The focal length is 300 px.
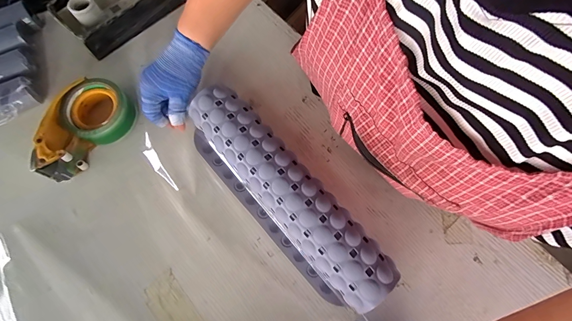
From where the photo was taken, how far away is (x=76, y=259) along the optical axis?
0.425 meters

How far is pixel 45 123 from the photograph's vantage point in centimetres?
43.4

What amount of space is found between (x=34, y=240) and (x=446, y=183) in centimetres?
53.1

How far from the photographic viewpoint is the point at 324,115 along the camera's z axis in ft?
1.670

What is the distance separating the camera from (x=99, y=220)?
446 mm

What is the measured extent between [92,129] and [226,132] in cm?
20.9

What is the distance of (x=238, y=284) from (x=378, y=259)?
0.643 feet

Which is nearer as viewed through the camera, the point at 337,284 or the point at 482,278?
the point at 337,284

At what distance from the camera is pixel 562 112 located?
161mm

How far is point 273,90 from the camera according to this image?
0.530 metres

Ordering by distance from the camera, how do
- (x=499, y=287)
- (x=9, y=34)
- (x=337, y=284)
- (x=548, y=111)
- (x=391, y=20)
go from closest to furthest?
1. (x=548, y=111)
2. (x=391, y=20)
3. (x=337, y=284)
4. (x=499, y=287)
5. (x=9, y=34)

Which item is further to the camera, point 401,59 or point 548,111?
point 401,59

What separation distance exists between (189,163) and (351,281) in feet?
0.971

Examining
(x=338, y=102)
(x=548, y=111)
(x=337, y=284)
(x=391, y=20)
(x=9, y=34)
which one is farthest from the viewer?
(x=9, y=34)

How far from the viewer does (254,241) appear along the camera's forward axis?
438 millimetres

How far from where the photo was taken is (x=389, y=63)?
0.227 metres

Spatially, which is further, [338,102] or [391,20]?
[338,102]

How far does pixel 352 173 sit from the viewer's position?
1.549 feet

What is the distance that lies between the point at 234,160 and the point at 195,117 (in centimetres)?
9.7

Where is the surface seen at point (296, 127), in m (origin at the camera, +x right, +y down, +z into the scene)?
(0.018, -0.056, 0.500)

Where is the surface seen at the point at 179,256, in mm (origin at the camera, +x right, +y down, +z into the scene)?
(-154, 138, 430)

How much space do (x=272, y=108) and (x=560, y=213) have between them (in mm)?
396

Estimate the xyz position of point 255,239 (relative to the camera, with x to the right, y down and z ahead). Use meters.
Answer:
(-0.044, 0.116, 0.439)
